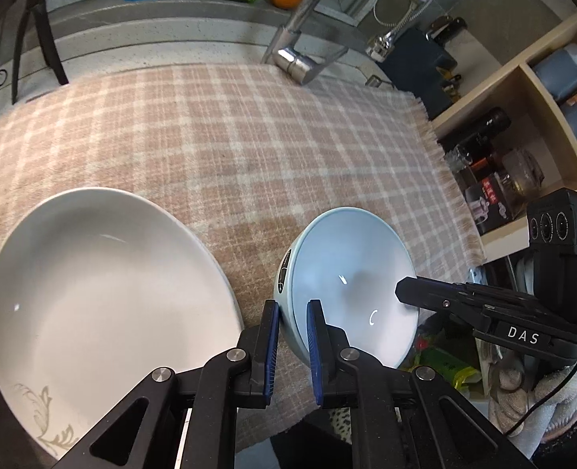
[request] How far is the pale blue glazed ceramic bowl from me, looking through this camera?
[reply] 169 mm.
[request] Camera-wise, the surface at (149, 303) or the checked pink-and-cream cloth seen at (226, 138), which is closer?
[reply] The surface at (149, 303).
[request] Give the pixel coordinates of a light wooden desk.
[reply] Light wooden desk not found.
